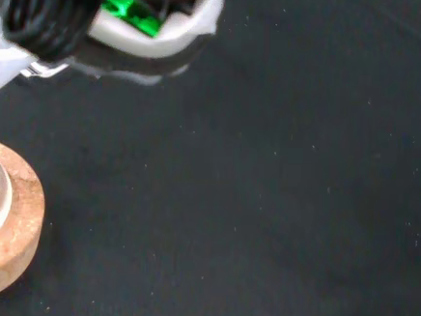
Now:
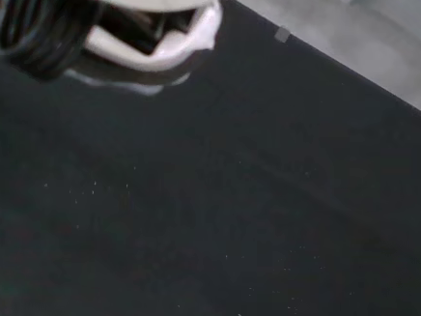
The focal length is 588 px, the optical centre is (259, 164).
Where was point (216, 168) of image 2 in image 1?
[365, 24]
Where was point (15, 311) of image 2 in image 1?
[178, 110]
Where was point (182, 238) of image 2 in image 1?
[328, 79]
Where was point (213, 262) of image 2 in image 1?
[358, 106]
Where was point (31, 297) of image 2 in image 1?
[191, 102]
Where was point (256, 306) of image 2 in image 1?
[398, 152]
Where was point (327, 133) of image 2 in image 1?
out of view
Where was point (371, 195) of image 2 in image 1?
out of view
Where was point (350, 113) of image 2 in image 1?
out of view
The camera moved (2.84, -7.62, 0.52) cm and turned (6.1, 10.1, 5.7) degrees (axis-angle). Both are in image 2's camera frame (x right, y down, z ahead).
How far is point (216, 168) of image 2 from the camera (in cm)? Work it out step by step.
Same point in image 1: (365, 24)
Lens distortion: small
Without the rotation = (365, 24) rotated by (-6.1, -10.1, -5.7) degrees = (248, 86)
Parallax in y = 86 - 168 = -82 px
Pixels from centre = 86 - 164 = -78 px
Depth = (focal length × move down - pixels from centre × move ahead) / parallax = (588 × (-7.62) - (-78) × 0.52) / (-82) = (-4480.56 - (-40.56)) / (-82) = -4440 / (-82) = 54.1 cm
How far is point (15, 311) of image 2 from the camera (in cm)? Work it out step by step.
Same point in image 1: (178, 110)
Lens distortion: small
Without the rotation = (178, 110) rotated by (-6.1, -10.1, -5.7) degrees = (67, 186)
Parallax in y = 186 - 311 = -125 px
Pixels from centre = 186 - 164 = 22 px
Depth = (focal length × move down - pixels from centre × move ahead) / parallax = (588 × (-7.62) - 22 × 0.52) / (-125) = (-4480.56 - 11.44) / (-125) = -4492 / (-125) = 35.9 cm
